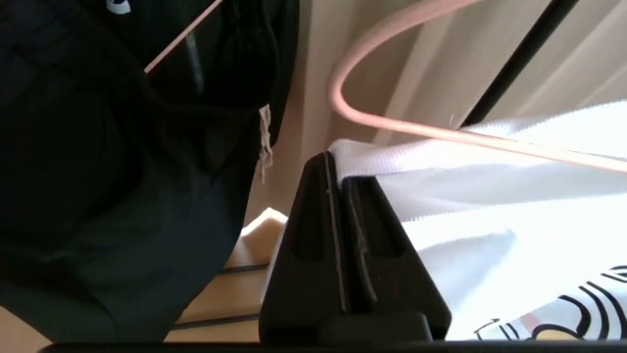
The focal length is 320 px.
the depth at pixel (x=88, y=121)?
~21.6cm
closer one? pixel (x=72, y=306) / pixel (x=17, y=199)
pixel (x=17, y=199)
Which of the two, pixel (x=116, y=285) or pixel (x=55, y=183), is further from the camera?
pixel (x=116, y=285)
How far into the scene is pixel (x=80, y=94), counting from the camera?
~20.4cm
